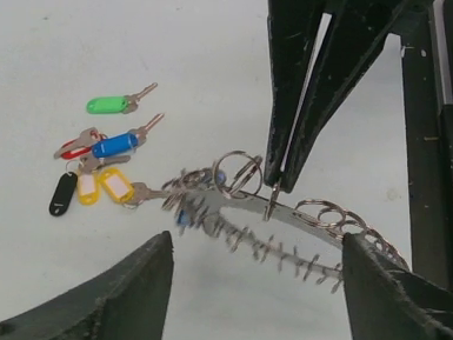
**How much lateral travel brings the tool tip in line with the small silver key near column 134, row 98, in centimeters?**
left by 14.1 centimeters

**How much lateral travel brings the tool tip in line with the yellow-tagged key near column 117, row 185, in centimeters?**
left by 14.3 centimeters

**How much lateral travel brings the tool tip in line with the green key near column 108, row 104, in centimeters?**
left by 16.9 centimeters

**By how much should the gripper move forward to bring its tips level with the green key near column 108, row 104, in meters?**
0.326 meters

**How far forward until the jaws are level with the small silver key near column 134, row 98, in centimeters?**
33.4 centimeters

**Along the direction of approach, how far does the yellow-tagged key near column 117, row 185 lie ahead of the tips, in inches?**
8.6 inches

